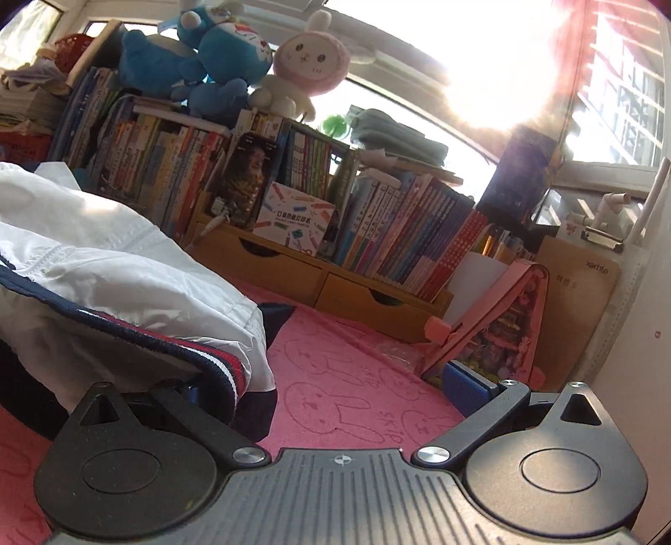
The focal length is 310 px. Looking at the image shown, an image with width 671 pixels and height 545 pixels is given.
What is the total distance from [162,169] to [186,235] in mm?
142

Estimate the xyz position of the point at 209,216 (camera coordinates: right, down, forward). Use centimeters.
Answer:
(-23.2, -12.9, 50.2)

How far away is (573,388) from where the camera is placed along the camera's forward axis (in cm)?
7.9

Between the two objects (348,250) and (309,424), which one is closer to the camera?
(309,424)

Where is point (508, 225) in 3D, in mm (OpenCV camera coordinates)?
(342, -136, 580)

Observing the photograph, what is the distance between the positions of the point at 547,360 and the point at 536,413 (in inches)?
20.21

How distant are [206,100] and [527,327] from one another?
66.8 cm

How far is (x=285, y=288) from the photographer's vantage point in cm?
54.1

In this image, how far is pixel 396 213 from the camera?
564 mm

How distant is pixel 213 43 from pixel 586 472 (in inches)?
26.44

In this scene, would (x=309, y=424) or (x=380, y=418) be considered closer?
(x=309, y=424)

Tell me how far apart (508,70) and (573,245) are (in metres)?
0.56

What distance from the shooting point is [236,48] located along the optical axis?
41.7 centimetres

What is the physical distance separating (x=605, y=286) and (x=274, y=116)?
681 mm

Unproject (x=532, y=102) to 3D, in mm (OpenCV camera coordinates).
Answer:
(556, -554, 676)

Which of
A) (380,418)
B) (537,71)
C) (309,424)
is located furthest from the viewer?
(537,71)

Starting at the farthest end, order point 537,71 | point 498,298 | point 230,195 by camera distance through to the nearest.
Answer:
point 537,71
point 230,195
point 498,298

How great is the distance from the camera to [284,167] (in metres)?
0.55

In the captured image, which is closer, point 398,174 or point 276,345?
point 276,345

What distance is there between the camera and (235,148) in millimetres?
507

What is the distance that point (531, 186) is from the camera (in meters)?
0.55

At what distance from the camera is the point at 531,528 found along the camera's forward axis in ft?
0.11

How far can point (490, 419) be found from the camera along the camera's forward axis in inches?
2.80
